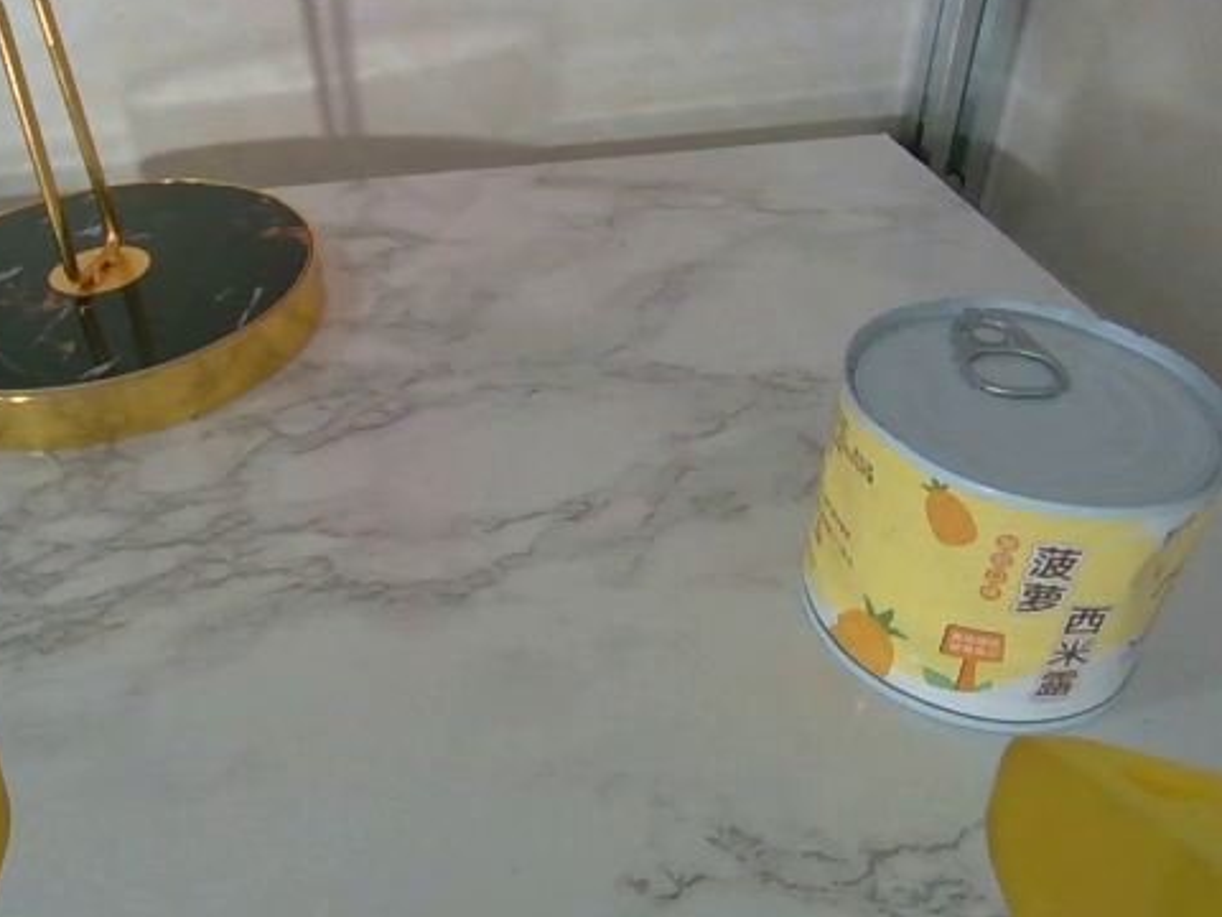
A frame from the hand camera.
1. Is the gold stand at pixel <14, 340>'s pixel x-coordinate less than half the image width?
yes
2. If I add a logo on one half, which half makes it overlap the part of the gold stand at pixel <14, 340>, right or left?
left
